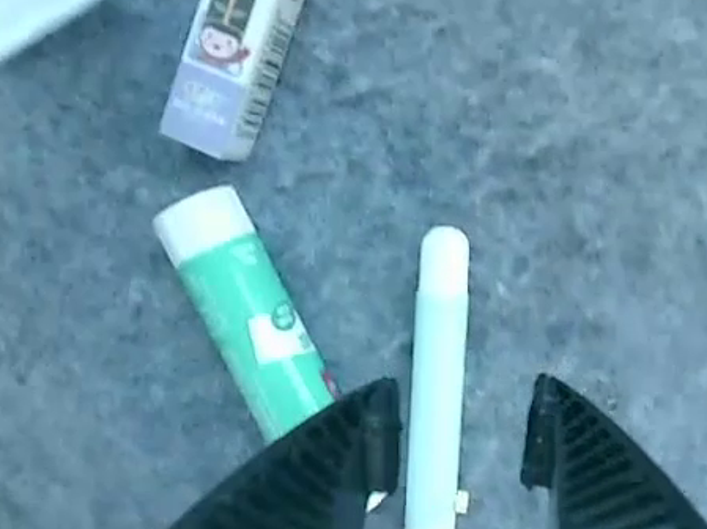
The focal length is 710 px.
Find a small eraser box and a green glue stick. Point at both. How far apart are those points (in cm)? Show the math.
Small eraser box: at (244, 21), depth ≈ 16.2 cm
Green glue stick: at (251, 315), depth ≈ 16.6 cm
Difference across the image ≈ 6.7 cm
Depth difference = 16.6 - 16.2 = 0.4 cm
Straight-line distance = sqrt(difference across the image^2 + depth difference^2) = sqrt(6.7^2 + 0.4^2) = 6.7 cm
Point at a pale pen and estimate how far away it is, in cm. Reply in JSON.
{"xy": [440, 345], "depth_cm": 16.4}
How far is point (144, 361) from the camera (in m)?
0.18
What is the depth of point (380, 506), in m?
0.18
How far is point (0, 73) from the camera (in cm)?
18.3
